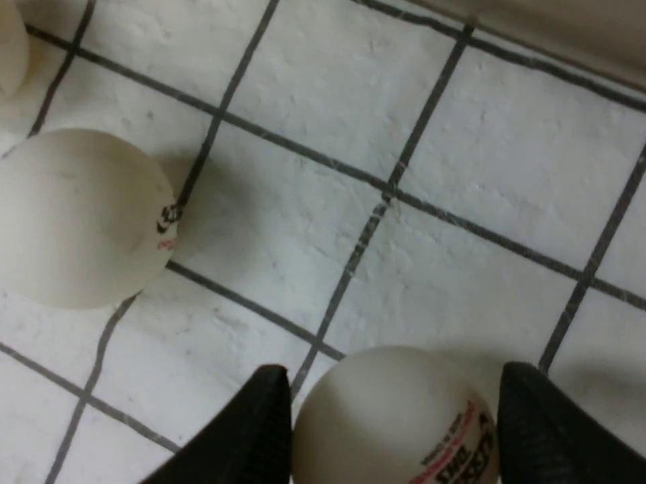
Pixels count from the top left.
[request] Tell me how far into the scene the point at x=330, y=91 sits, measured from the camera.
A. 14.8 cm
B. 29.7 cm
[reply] A
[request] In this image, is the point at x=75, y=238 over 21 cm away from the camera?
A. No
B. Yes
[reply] A
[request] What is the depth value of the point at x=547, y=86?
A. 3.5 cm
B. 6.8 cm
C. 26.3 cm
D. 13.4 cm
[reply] D
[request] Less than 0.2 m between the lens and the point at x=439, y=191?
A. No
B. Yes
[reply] B
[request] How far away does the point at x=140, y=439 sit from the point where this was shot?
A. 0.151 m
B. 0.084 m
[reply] A
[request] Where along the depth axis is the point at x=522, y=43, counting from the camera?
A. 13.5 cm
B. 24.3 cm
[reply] A
